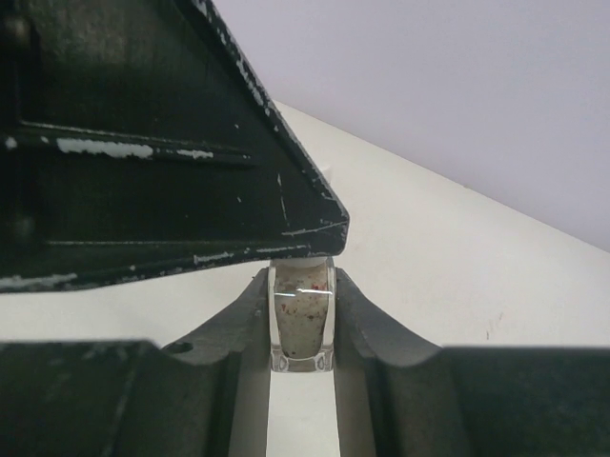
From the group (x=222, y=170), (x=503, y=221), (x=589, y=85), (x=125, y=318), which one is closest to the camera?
(x=222, y=170)

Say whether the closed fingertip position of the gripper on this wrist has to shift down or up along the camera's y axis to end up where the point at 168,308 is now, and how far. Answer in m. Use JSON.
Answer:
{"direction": "down", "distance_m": 0.080}

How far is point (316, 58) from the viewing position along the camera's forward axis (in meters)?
0.711

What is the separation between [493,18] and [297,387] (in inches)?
22.13

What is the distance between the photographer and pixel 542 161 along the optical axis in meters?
0.605

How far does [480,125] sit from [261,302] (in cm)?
63.2

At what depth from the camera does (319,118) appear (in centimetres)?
79.1

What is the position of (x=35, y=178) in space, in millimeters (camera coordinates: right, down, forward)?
(-45, -9, 61)

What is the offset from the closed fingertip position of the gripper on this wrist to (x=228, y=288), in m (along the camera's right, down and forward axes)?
(-0.105, 0.057, 0.358)

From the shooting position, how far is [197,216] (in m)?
0.080

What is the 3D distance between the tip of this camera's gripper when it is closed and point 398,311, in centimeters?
39.7

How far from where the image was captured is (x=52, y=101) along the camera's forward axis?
0.198 feet

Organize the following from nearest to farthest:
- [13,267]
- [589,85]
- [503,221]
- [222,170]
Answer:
[13,267]
[222,170]
[589,85]
[503,221]

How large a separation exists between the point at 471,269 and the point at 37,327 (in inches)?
23.51

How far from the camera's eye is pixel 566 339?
51.7cm

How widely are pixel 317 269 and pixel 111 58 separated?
0.248 feet

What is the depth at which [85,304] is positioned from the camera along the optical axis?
46.7 cm

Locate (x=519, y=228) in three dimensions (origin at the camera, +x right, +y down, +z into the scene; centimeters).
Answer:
(37.6, -0.8, 64.9)

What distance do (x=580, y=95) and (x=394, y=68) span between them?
281 mm

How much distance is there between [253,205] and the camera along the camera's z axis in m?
0.088

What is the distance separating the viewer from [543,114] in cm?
56.2

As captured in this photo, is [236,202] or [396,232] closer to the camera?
[236,202]

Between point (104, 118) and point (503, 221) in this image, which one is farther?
point (503, 221)

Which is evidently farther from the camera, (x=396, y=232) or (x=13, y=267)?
(x=396, y=232)

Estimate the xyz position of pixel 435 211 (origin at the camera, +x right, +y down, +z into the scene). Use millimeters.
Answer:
(226, -38, 652)

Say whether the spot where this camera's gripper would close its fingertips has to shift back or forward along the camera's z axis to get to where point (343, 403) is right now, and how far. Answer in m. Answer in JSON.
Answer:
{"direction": "back", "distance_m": 0.058}

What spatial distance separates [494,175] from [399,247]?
0.238m
